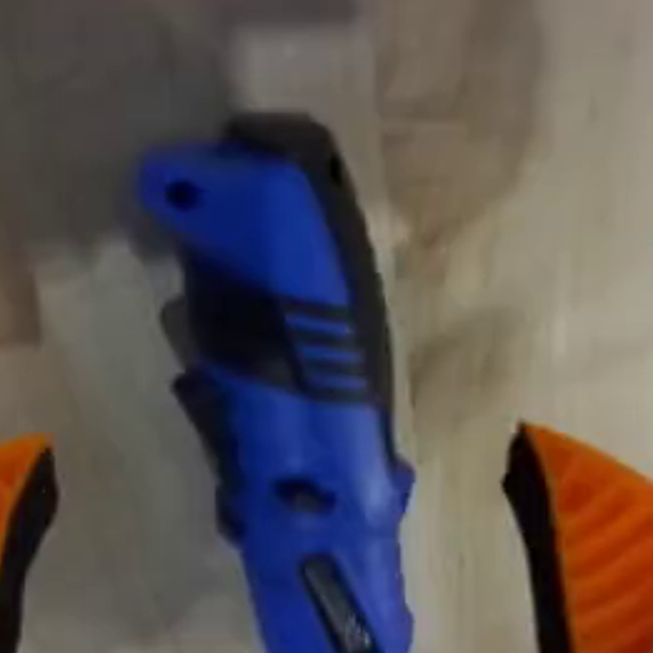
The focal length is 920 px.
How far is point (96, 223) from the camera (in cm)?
21.8
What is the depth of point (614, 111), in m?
0.238
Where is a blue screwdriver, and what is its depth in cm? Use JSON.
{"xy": [283, 421], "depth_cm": 22.1}
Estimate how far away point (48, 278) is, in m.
0.223
